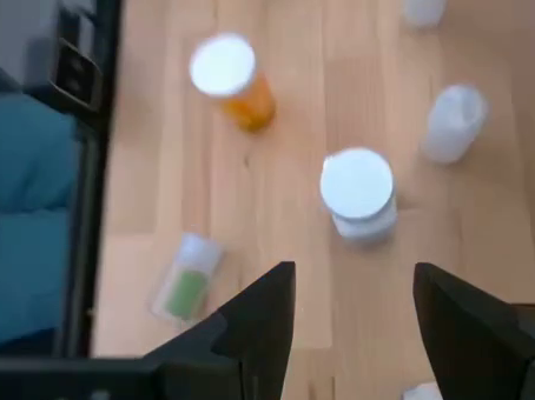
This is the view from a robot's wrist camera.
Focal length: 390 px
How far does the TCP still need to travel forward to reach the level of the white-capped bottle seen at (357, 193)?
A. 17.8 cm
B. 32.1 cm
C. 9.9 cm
C
